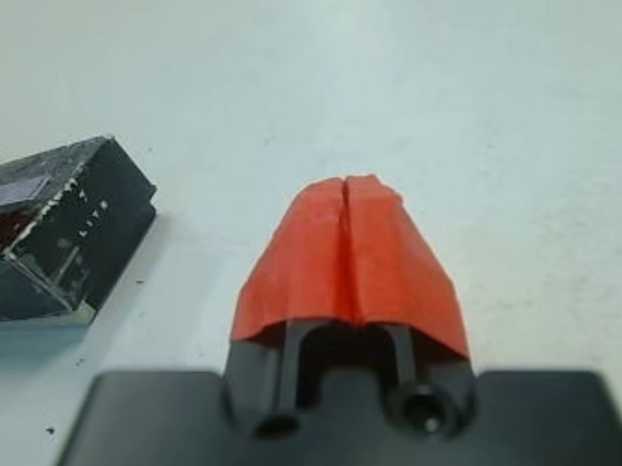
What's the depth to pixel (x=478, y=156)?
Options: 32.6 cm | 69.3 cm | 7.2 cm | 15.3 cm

15.3 cm

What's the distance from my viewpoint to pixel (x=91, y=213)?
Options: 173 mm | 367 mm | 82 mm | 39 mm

173 mm

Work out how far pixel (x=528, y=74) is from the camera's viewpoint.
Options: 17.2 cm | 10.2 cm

17.2 cm

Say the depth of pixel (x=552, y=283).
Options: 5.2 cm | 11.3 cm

11.3 cm

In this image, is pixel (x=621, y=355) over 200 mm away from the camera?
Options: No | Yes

No

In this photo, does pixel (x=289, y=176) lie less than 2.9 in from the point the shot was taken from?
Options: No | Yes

No

